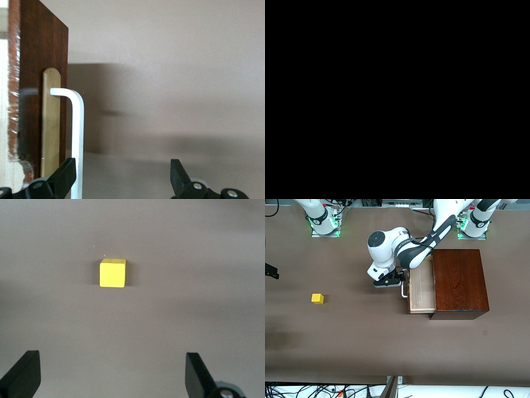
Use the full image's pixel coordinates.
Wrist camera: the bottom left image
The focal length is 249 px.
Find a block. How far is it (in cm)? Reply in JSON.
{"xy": [112, 274], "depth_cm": 49.2}
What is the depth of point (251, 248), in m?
0.527
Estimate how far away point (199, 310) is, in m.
0.562
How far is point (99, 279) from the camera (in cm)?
54.9
